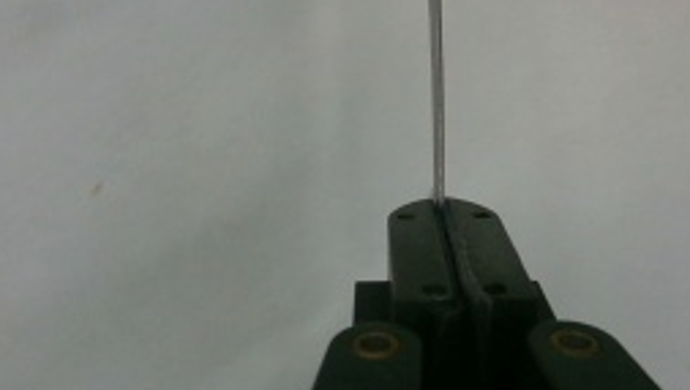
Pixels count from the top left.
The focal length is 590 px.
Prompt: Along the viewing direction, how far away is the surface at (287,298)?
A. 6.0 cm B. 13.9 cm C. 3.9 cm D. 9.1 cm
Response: B. 13.9 cm

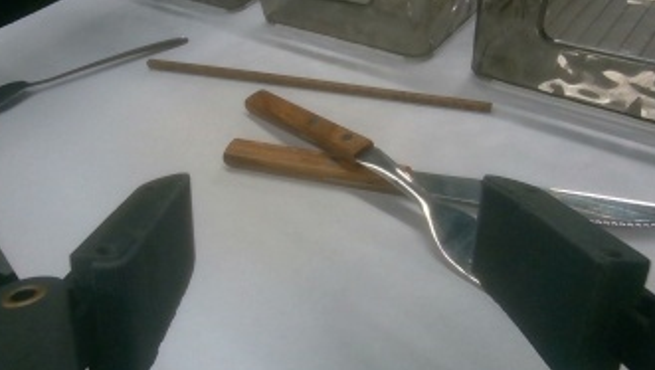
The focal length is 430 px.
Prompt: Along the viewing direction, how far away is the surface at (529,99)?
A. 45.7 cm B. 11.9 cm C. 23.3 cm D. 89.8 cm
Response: C. 23.3 cm

